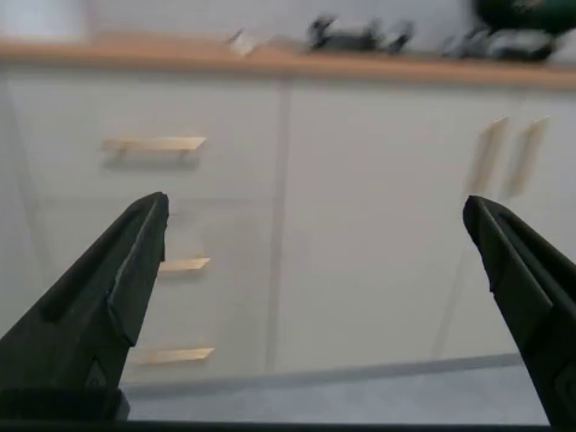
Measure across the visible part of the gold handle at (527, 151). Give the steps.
Physical span ≈ 16.9 cm
Edge pixels: (513, 196), (538, 120)
Span in pixels = √((538 - 513)² + (196 - 120)²) = 80 px
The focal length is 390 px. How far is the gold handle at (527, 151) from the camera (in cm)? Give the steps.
Depth = focal length × physical span / span in pixels = 390 × 16.9 / 80 = 82.4 cm
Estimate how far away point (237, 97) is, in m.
0.65
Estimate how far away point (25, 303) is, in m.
0.77
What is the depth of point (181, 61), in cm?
59.7
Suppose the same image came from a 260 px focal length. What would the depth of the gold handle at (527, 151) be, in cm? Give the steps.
Depth = focal length × physical span / span in pixels = 260 × 16.9 / 80 = 54.9 cm
